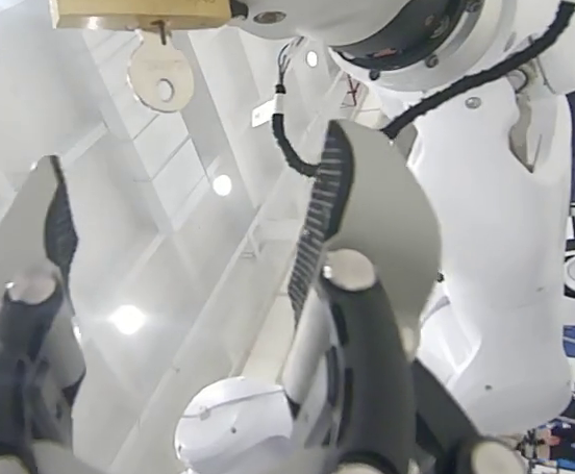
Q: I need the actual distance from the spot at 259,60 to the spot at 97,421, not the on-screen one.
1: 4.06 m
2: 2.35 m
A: 1
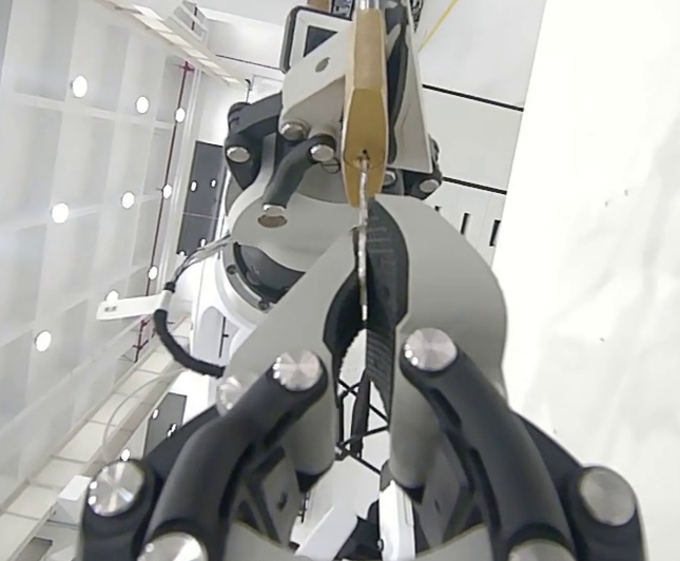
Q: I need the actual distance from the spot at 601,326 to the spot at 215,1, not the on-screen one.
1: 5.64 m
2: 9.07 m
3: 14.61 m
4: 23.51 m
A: 1
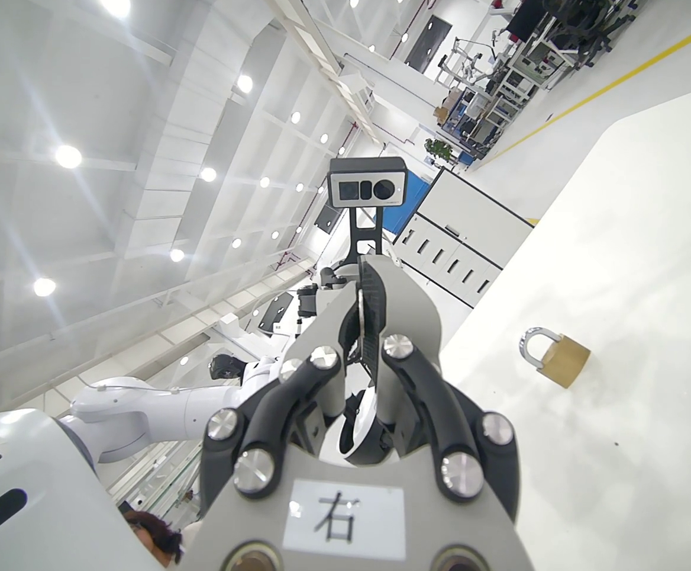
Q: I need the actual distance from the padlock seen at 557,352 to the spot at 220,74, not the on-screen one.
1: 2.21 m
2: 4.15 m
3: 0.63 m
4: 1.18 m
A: 2
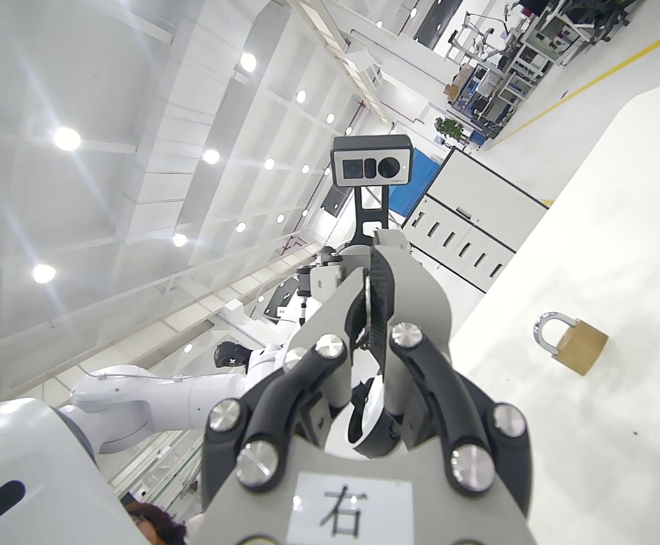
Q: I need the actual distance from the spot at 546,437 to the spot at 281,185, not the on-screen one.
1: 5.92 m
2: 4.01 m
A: 1
